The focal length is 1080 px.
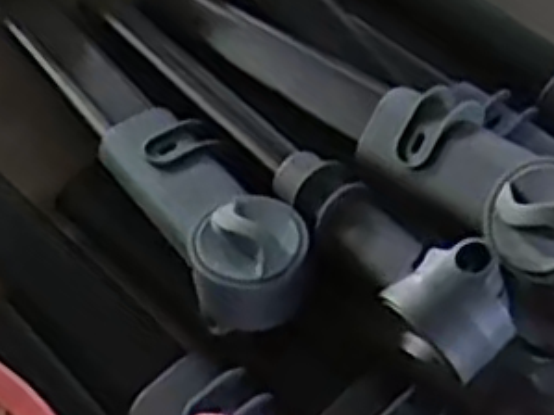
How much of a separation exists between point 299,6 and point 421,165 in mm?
172

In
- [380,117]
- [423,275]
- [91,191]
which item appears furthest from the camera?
[91,191]

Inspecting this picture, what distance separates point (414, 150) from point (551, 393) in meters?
0.159

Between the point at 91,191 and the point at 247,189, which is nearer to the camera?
the point at 247,189

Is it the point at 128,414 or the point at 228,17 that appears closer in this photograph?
the point at 128,414

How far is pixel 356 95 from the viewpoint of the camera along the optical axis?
67.3cm

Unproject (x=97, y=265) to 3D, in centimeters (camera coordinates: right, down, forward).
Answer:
(-11.2, 3.7, 67.8)

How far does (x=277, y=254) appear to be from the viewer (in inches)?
23.40

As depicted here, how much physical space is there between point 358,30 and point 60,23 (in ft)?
0.687

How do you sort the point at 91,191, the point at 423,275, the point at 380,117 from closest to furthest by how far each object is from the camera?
the point at 423,275 < the point at 380,117 < the point at 91,191

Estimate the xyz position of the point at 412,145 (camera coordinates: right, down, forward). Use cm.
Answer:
(7.9, -3.6, 63.0)

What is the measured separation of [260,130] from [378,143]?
0.079m

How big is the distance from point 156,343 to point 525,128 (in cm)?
27.6

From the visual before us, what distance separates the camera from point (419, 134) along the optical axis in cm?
62.9

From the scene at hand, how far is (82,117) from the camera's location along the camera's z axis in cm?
70.7

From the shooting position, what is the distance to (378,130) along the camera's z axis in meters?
0.640

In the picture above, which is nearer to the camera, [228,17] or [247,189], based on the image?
[247,189]

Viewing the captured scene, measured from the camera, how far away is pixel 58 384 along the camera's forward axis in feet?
2.075

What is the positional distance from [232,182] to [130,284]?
9.9 cm

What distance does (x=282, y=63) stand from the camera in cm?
71.3

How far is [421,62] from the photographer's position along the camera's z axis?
75.0cm

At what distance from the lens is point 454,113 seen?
63.2cm

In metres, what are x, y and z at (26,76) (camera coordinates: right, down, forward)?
(-0.170, -0.088, 0.741)
